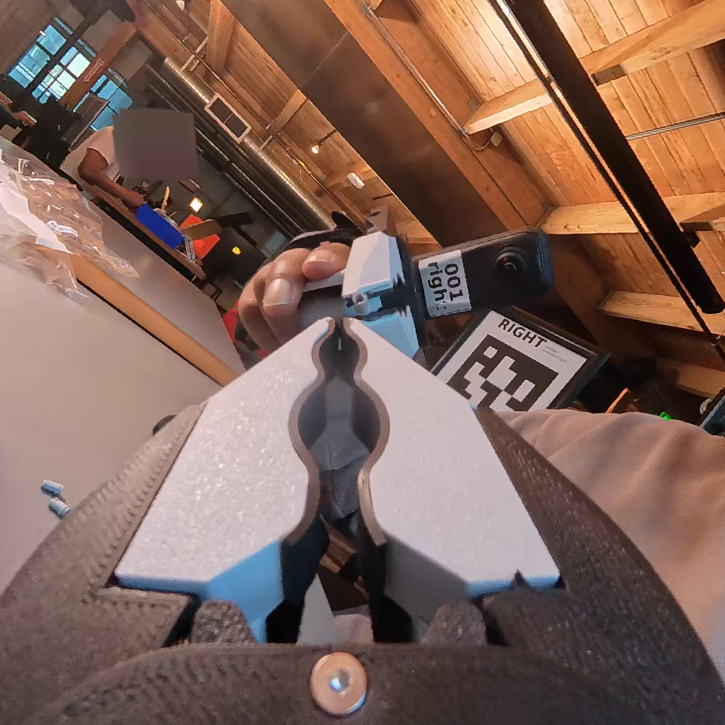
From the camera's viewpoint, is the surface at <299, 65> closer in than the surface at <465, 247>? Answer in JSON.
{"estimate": false}
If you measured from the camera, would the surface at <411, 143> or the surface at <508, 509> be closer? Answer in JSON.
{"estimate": "surface at <508, 509>"}
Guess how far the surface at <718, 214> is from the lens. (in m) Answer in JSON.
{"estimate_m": 3.19}
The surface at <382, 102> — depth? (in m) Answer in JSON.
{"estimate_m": 4.13}
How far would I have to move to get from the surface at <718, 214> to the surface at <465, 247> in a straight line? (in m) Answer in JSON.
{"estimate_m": 3.79}
